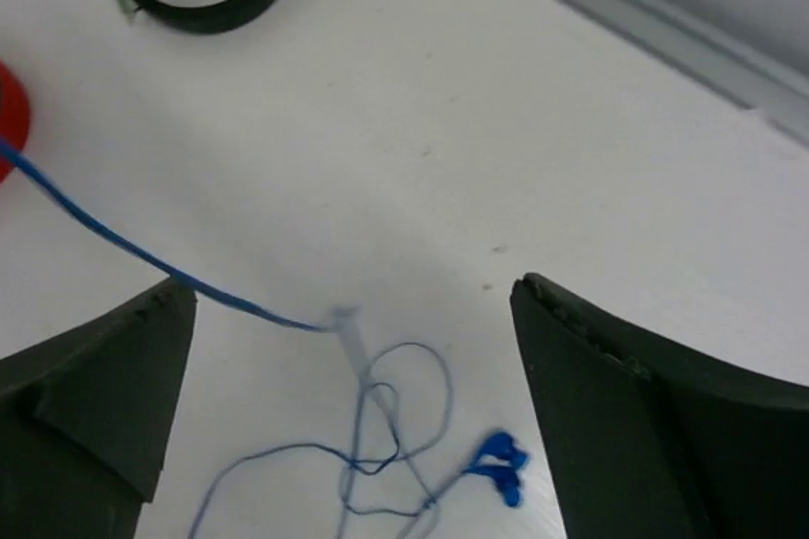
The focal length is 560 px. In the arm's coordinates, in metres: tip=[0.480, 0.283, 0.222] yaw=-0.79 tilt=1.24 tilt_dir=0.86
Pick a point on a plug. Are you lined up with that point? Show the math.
Plug: at (496, 461)
Where the gripper would land if it went straight down: (435, 369)
Gap right in the image: about 0.034 m
Gap up in the image: about -0.054 m
Image right, in the arm's axes = (cos(yaw), sin(yaw)) = (cos(-0.79), sin(-0.79)) = (0.704, -0.710)
Image up, in the arm's axes = (-sin(yaw), cos(yaw)) = (0.710, 0.704)
Move = gap right * image right + gap up * image up = 0.034 * (0.704, -0.710) + (-0.054) * (0.710, 0.704) = (-0.014, -0.062) m
Target = tip + move = (0.480, 0.283) + (-0.014, -0.062) = (0.466, 0.221) m
Distance to move = sqrt((-0.014)^2 + (-0.062)^2) = 0.064 m
Lined up (within 0.02 m)? 0.064 >= 0.02, so no
